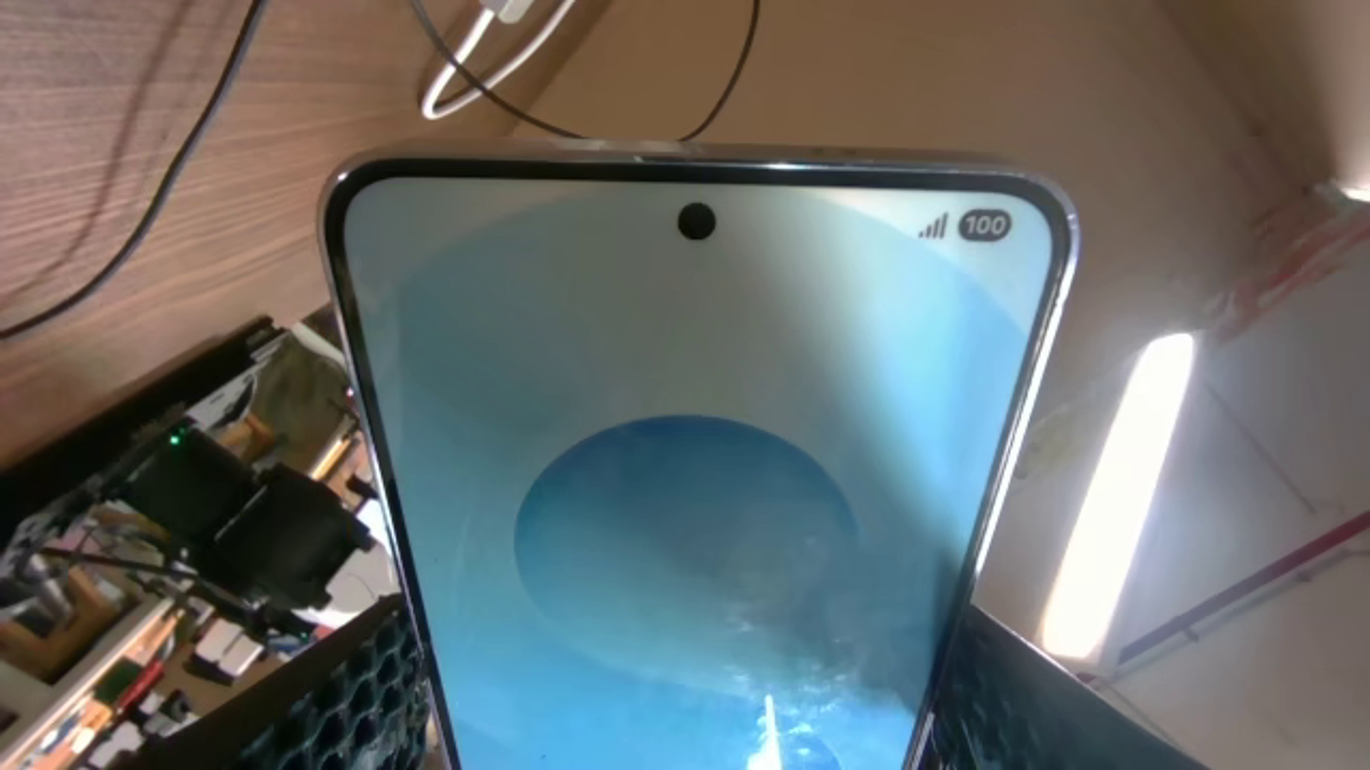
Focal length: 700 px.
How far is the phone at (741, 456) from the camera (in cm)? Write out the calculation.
Actual size: about 6.9 cm
Opposite edges: (373, 456), (1013, 456)
Apparent size = 1013 - 373 = 640 px
Depth = focal length * actual size / apparent size = 700 * 6.9 / 640 = 7.5 cm
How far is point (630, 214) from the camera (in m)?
0.06
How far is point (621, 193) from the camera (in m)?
0.06
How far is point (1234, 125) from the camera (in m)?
0.75
